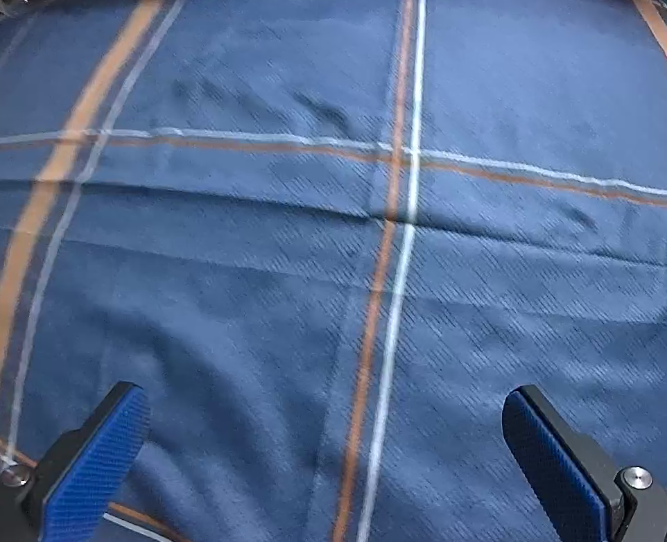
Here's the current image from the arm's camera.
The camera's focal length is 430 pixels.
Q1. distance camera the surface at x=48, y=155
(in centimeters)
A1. 24.4

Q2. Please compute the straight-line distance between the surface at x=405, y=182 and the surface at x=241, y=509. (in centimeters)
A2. 16.9

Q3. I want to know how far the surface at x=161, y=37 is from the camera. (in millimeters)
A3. 272

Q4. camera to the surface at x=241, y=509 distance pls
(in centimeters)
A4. 15.8

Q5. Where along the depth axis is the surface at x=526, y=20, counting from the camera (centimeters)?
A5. 24.0

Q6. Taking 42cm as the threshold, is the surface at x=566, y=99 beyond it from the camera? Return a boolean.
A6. false

